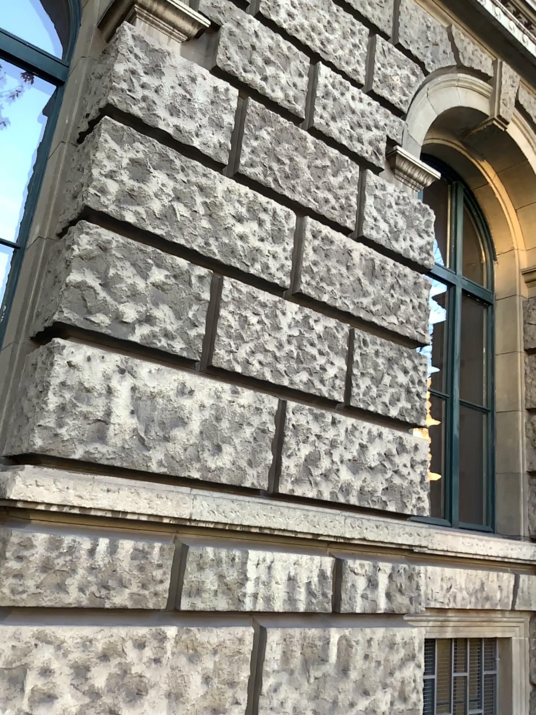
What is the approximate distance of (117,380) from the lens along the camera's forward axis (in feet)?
7.81

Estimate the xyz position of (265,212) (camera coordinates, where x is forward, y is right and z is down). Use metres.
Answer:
(3.06, -0.01, -0.71)

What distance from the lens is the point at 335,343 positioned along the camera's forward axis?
10.4 ft

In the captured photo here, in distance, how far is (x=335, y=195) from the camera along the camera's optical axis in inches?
134

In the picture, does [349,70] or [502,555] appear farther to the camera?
[502,555]

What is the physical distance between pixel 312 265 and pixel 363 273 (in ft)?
1.26

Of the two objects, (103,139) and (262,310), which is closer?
(103,139)

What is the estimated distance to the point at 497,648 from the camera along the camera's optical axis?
4.16 meters

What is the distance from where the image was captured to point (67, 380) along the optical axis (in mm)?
2268

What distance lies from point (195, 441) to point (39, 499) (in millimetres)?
675

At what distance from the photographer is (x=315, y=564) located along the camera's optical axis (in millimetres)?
2828

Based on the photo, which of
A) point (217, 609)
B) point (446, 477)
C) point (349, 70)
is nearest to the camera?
point (217, 609)

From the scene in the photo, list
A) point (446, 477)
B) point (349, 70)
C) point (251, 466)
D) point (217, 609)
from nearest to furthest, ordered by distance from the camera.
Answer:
point (217, 609), point (251, 466), point (349, 70), point (446, 477)

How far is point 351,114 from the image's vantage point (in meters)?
3.62

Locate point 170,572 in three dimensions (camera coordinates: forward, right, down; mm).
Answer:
(2379, -386, 890)

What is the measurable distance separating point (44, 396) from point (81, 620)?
32.4 inches

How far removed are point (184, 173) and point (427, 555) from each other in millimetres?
2526

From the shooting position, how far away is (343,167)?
3492 millimetres

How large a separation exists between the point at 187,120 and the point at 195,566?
6.64ft

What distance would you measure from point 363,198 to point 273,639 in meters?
2.43

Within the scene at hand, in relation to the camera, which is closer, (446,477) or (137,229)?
(137,229)

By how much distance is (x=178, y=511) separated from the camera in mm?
2424

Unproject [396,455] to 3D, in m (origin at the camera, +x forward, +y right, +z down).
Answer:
(3.31, 0.72, 0.59)
